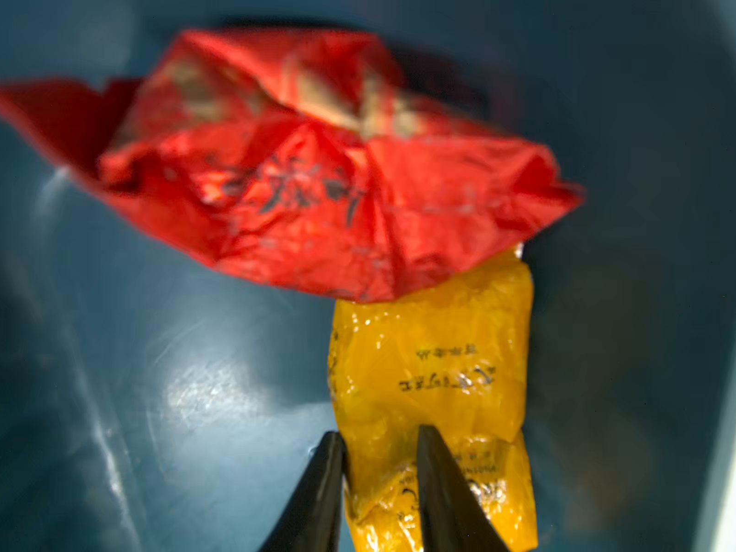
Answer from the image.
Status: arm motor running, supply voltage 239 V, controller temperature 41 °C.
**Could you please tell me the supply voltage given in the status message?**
The supply voltage is 239 V.

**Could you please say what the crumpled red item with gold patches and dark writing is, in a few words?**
A crumpled red wrapper

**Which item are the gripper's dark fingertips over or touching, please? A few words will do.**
The shiny yellow packet

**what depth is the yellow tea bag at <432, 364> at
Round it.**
It's 8 centimetres away.

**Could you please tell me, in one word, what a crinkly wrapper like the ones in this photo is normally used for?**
Packaging

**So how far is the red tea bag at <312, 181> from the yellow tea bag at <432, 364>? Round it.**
Roughly 5 centimetres in a straight line.

